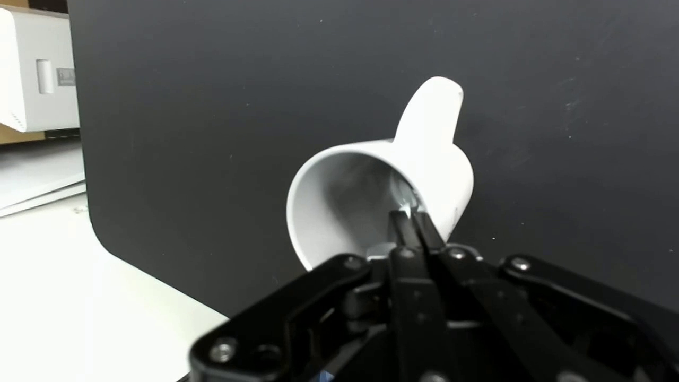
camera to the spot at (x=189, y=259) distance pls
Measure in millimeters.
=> About 482 mm.
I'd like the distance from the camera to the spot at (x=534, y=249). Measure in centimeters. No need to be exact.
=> About 28 cm.
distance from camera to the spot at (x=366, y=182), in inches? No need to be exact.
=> About 11 in.
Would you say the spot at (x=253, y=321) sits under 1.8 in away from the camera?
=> No.
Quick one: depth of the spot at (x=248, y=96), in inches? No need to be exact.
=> About 15 in.
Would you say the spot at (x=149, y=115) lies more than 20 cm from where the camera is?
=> Yes.
